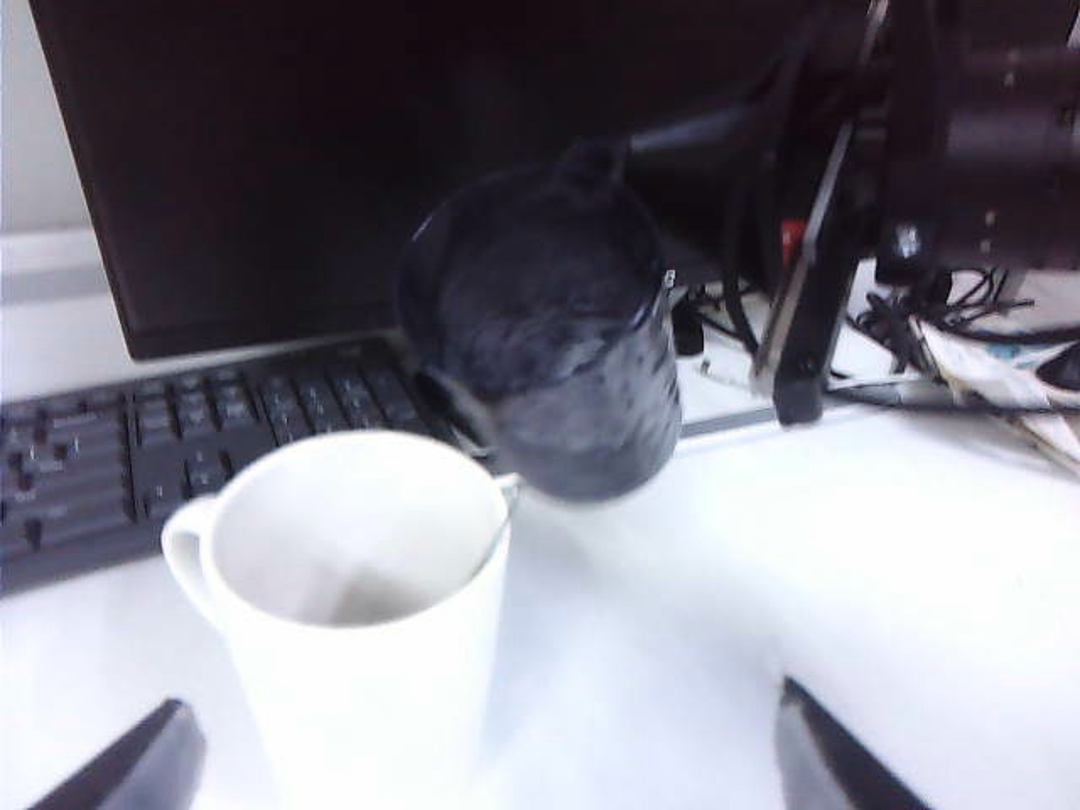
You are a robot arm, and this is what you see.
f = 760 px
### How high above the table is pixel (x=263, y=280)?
4.5 in

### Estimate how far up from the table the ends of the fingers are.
7.5 in

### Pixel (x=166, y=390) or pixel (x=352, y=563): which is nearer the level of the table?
pixel (x=166, y=390)

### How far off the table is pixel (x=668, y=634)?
0.0 in

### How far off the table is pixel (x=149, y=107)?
7.5 in

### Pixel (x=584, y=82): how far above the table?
7.8 in

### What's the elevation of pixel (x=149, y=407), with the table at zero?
0.9 in

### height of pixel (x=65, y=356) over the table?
1.4 in

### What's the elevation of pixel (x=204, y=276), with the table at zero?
4.7 in

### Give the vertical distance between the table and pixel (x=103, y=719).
0.0 in

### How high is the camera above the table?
10.9 in

